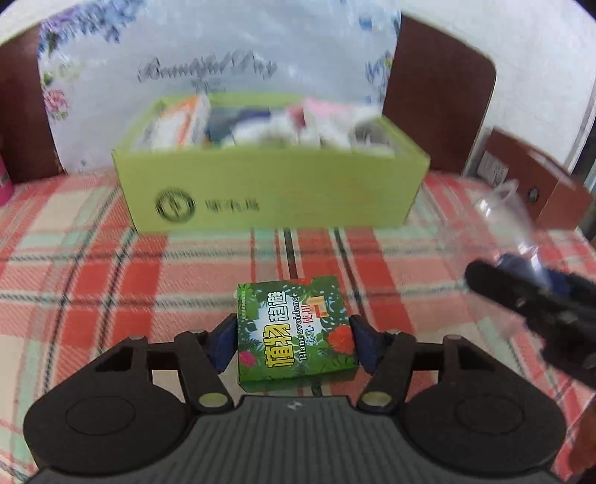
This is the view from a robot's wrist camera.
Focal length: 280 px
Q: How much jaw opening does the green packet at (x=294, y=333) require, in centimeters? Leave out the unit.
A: 5.4
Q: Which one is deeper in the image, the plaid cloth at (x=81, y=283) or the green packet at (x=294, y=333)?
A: plaid cloth
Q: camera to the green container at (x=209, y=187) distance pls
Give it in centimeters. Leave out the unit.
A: 21.4
